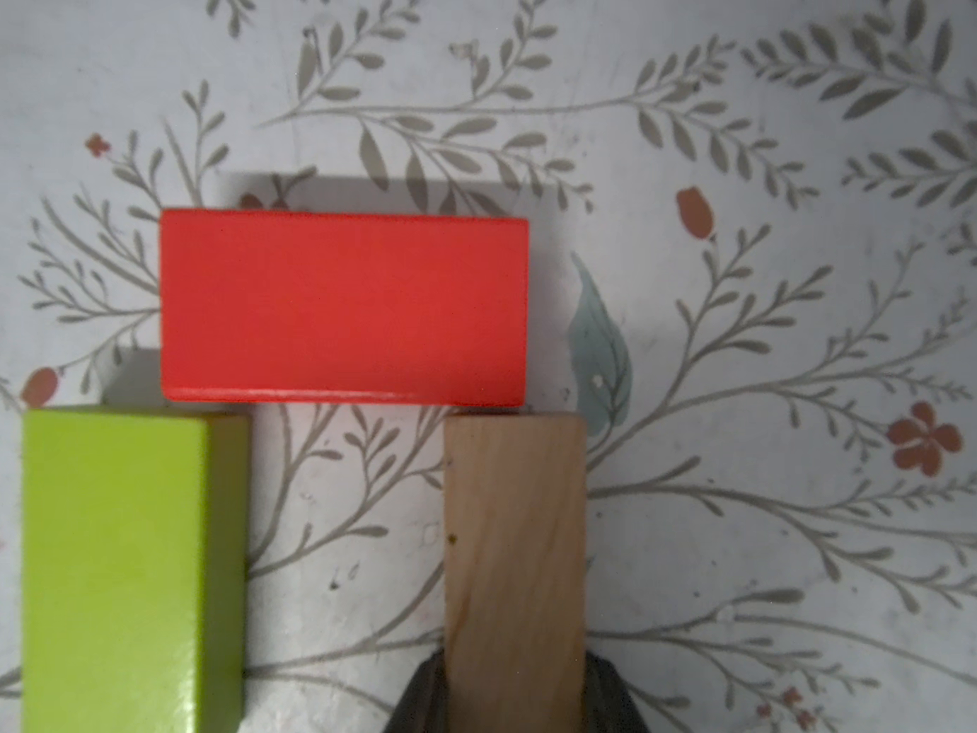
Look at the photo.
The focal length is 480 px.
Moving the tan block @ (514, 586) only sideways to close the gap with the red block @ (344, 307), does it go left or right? left
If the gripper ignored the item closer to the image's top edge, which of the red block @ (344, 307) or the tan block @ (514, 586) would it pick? the tan block
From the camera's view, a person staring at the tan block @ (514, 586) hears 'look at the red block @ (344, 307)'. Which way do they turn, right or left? left
